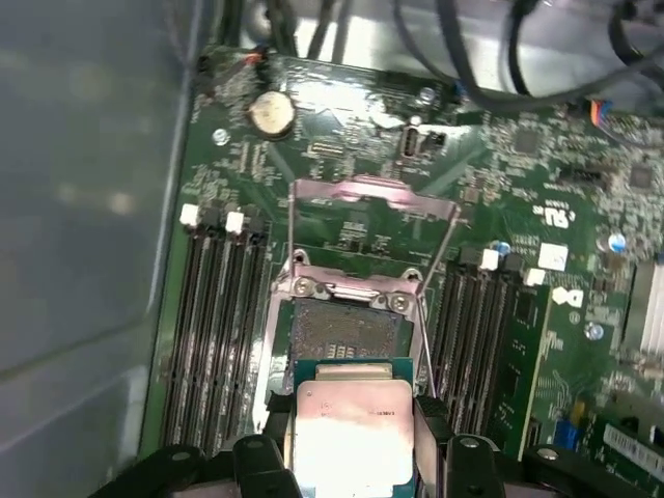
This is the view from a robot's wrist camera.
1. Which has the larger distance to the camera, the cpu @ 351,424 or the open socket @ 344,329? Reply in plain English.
The open socket is deeper.
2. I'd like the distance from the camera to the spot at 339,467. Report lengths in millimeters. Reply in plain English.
I'd estimate 148 millimeters.
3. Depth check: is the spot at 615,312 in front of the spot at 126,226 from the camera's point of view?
No
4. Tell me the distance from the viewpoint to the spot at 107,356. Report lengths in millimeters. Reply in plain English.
Depth: 163 millimeters.
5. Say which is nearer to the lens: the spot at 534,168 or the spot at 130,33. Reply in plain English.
The spot at 130,33, I think.
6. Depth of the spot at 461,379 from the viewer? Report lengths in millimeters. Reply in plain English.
Estimated at 199 millimeters.
